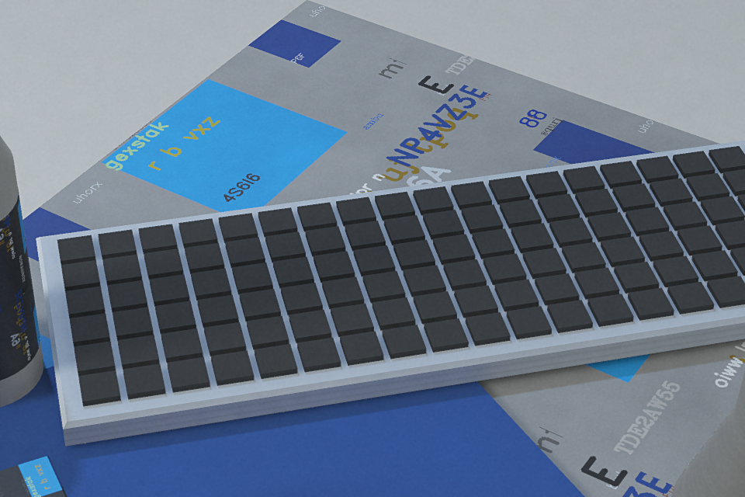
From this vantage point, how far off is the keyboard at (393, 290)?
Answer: 32.0 in
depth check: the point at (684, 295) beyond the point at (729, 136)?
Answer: no
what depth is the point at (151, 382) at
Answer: 30.2 in
